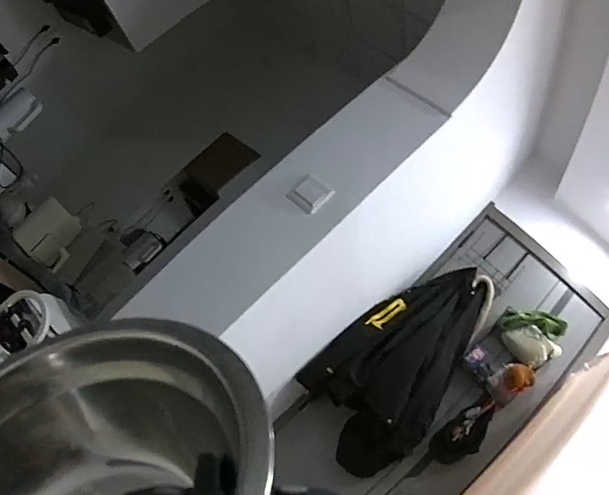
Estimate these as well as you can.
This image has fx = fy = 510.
Q: distance between the shiny steel bowl near (92, 431) and point (59, 3) (m)? Digits only.

2.25

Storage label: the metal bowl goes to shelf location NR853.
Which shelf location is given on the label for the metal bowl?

The label gives shelf location NR853.

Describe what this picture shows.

A tilted view of a room shows a shiny metal bowl close to the camera, a white wall with a switch plate, a black garment and bags hanging near a grey-framed panel, and a dim area with assorted equipment.

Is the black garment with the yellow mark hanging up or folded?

The black garment is hanging up.

Determine whether the shiny steel bowl near (92, 431) is positioned farther from the camera than point (59, 3). (Y/N)

N

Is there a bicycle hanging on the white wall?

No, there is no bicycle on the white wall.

